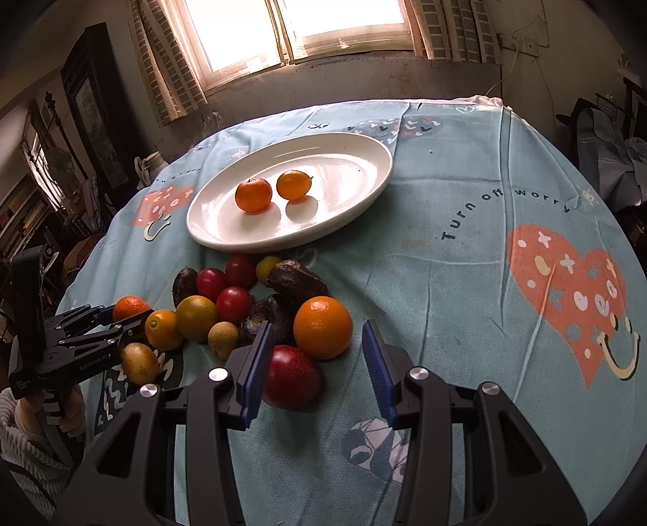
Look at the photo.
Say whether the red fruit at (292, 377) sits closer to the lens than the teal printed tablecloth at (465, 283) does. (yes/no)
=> Yes
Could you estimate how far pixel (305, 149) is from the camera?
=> 35.7 cm
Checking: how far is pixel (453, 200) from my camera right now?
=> 21.5 cm
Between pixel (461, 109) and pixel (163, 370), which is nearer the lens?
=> Pixel (163, 370)
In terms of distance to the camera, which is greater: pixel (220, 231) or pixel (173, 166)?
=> Pixel (173, 166)
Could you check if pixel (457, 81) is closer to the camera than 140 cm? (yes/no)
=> Yes
